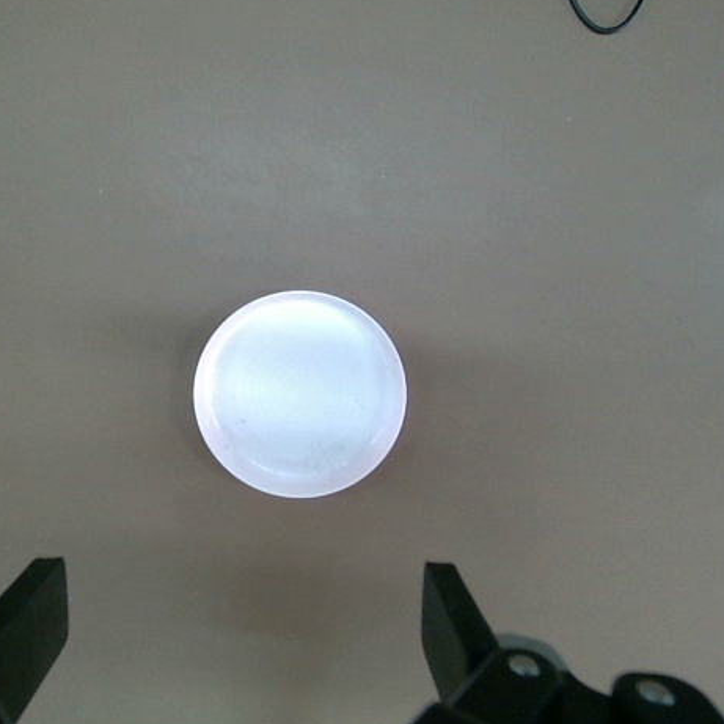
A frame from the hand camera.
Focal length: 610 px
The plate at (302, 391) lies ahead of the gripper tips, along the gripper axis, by 0.38 meters.
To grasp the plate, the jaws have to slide right.
